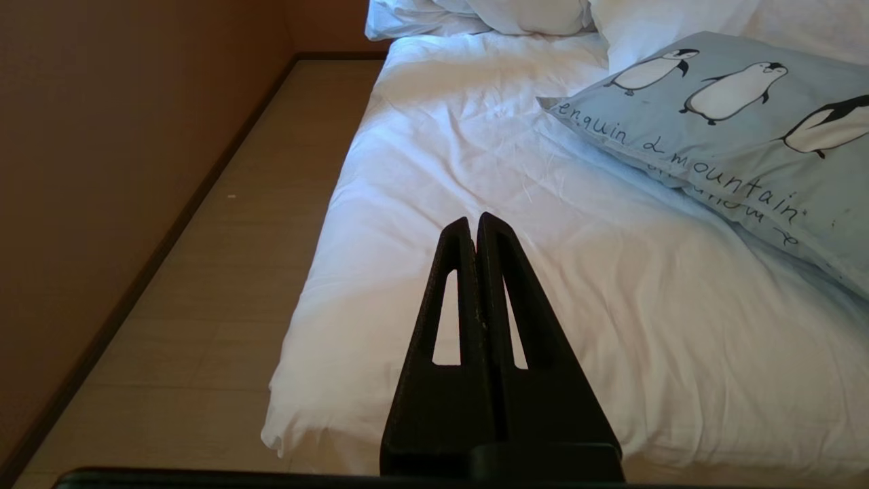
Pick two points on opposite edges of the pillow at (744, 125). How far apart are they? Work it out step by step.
Real size ≈ 23.5 cm
Edge pixels: (701, 202), (788, 49)
Apparent size = √((788 - 701)² + (202 - 49)²) = 176 px
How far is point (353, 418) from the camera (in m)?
0.438
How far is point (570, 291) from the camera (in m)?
0.497
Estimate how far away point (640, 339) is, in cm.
45.4
